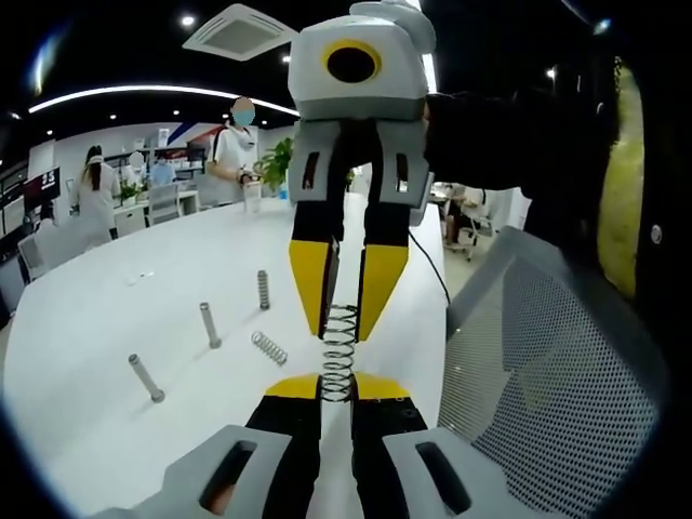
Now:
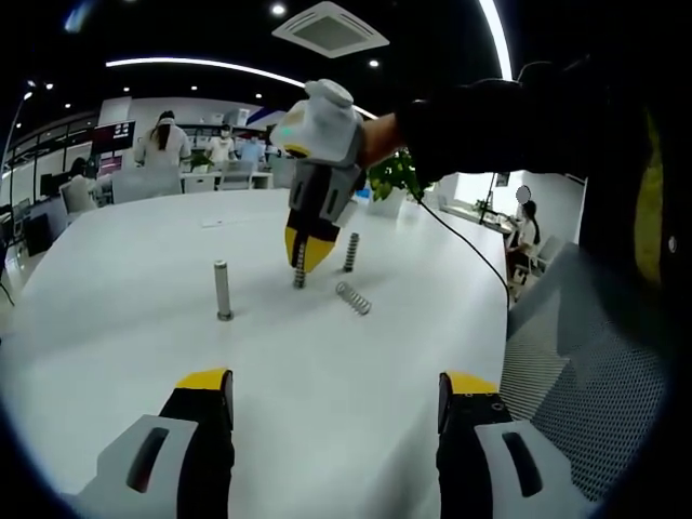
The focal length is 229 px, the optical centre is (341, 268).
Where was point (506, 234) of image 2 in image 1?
[442, 202]
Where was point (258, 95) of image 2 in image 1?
[176, 112]
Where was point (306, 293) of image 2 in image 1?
[226, 350]
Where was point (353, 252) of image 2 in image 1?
[264, 290]
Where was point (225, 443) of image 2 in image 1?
on the gripper
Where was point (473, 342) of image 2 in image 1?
[406, 365]
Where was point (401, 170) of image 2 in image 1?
hidden
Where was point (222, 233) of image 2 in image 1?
[144, 288]
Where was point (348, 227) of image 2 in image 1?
[268, 246]
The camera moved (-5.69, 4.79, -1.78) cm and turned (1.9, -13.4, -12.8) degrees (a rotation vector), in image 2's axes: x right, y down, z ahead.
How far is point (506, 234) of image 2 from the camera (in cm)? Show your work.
Same point in image 1: (442, 202)
Lens distortion: too large to triangulate
Depth ≈ 247.7 cm
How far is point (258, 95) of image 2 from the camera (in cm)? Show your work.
Same point in image 1: (176, 112)
Lens distortion: too large to triangulate
Depth ≈ 405.2 cm
